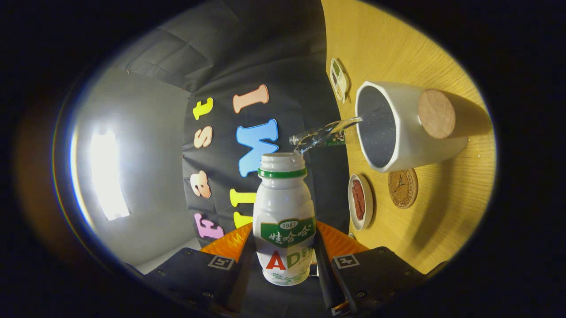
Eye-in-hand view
Would you say point x=252, y=143 or the round cork coaster at x=403, y=187 is farther from the camera?
=> point x=252, y=143
In this image, which is closer: point x=272, y=177 or point x=226, y=172?
=> point x=272, y=177
Tell me if point x=236, y=144 is beyond 100 centimetres from the camera. Reply YES or NO.
=> NO
Distance from the round cork coaster at x=403, y=187 to point x=252, y=143, in cm?
=> 73.7
For this image, determine the depth of point x=254, y=168. In cm, please.
=> 77.9
